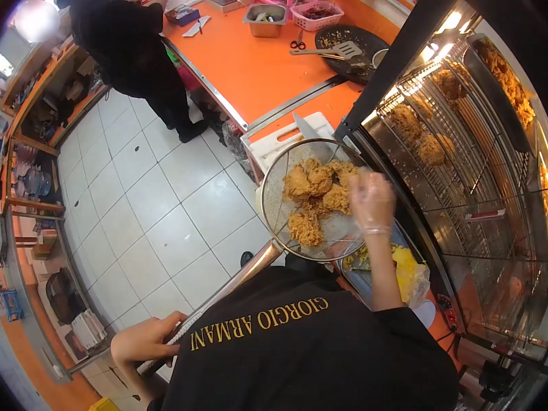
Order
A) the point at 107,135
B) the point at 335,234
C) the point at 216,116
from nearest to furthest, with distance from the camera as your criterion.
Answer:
the point at 335,234 < the point at 216,116 < the point at 107,135

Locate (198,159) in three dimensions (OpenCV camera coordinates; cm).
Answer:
(-57.4, -34.5, 149.4)

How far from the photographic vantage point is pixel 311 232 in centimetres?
46.1

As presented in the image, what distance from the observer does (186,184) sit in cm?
148.1

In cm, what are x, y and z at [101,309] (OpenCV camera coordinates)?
(-157.4, 94.3, 124.3)

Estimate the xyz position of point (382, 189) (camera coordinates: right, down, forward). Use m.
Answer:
(0.207, -0.031, 0.363)

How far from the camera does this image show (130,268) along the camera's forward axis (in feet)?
4.452

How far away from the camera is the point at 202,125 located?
4.791 ft

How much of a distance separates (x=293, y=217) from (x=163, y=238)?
1280mm

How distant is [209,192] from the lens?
1.472 m

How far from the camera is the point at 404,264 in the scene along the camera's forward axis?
512 millimetres

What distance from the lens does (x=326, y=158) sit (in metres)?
0.590

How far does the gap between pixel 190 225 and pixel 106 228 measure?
85.9 centimetres

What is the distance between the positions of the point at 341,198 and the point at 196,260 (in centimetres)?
123.0

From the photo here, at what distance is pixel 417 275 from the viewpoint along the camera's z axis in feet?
1.552

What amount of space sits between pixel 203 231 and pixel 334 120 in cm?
116.6

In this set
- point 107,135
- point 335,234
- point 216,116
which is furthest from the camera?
point 107,135

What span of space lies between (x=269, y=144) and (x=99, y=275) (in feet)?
6.285

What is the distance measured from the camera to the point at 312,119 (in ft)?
1.903

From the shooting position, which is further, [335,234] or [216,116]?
[216,116]

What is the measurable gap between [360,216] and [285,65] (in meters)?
0.591
